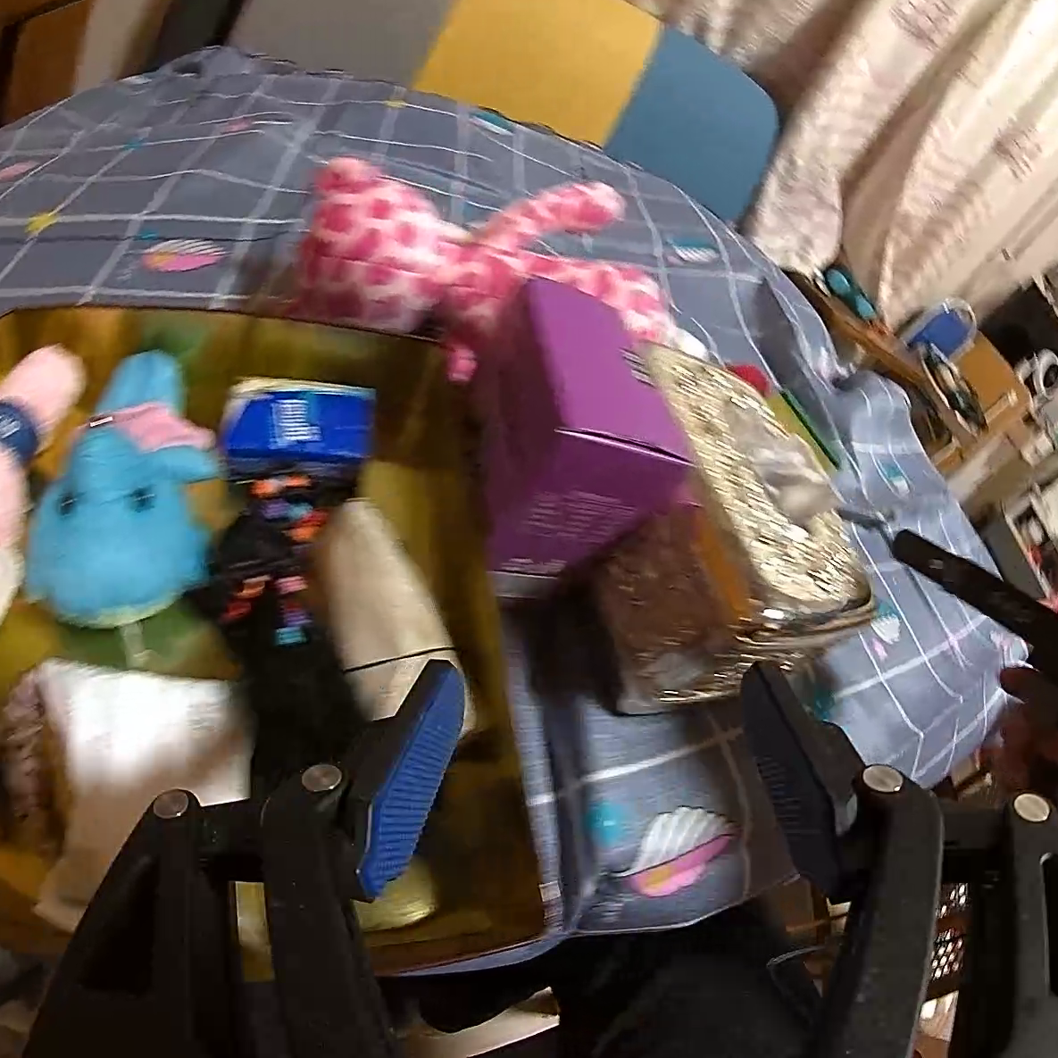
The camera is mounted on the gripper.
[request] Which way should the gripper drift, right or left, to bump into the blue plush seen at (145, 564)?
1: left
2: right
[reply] 1
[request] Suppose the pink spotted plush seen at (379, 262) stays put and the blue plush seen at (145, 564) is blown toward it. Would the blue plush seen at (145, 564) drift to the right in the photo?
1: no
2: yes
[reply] 2
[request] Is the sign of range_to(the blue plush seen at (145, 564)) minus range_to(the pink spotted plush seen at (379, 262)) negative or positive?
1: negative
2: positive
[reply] 1
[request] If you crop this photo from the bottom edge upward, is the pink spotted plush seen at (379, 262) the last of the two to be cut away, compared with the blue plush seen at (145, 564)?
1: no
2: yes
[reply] 2
